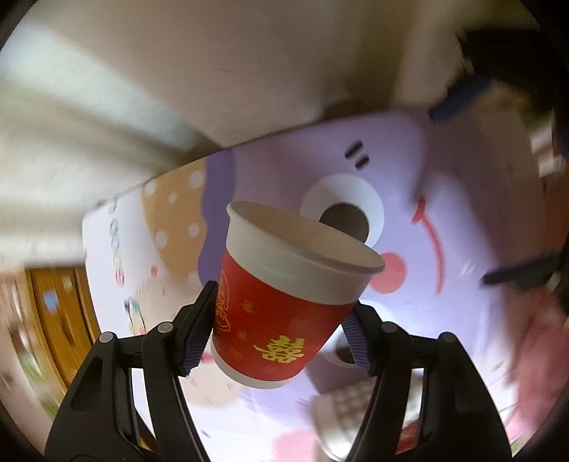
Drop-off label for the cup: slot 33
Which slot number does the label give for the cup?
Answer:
Slot 33
Measure how far the red paper cup at (284, 302) and point (335, 166) are from each other. [millimetres]
Answer:
136 millimeters
If I drew a straight line from the purple cartoon-face mat at (444, 170) to point (313, 329), how long would it be in millimetres?
Answer:
183 millimeters
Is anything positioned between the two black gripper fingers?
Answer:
Yes, there is an object between the two fingers.
For the purple cartoon-face mat at (444, 170) and the red paper cup at (284, 302), whose distance to the camera is larger?
Answer:
the purple cartoon-face mat
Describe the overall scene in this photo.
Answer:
A red and white cup with yellow markings sits between two black gripper fingers. Below it is a purple and white surface printed with cartoon-like shapes, and the surroundings are blurry, with a pale rippled surface at the upper left and dark shapes at the right.
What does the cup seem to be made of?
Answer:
Paper, by the look of it
What's the camera's distance to point (193, 309) in millimetres?
Answer:
89 millimeters
